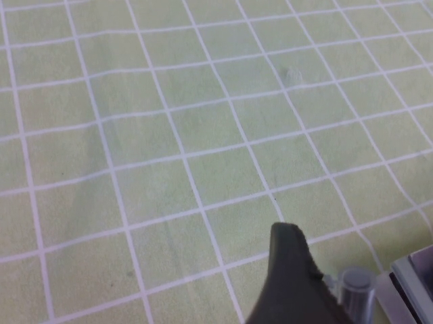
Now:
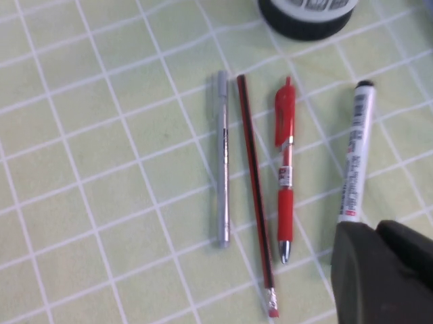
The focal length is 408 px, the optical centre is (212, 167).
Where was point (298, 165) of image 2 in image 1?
out of view
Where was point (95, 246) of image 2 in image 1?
out of view
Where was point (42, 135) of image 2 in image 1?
out of view
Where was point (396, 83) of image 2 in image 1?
out of view
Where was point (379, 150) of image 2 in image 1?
out of view
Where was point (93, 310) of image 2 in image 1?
out of view
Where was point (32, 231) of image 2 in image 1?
out of view
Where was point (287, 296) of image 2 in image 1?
out of view
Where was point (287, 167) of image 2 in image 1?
out of view
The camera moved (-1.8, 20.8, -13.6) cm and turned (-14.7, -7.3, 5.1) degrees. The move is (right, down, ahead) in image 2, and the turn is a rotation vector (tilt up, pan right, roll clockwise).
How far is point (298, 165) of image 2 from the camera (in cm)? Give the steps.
Match in image 1: out of view, so can't triangulate
Estimated depth ≈ 32.0 cm
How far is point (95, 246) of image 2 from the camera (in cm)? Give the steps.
Match in image 1: out of view, so can't triangulate
Estimated depth ≈ 30.4 cm
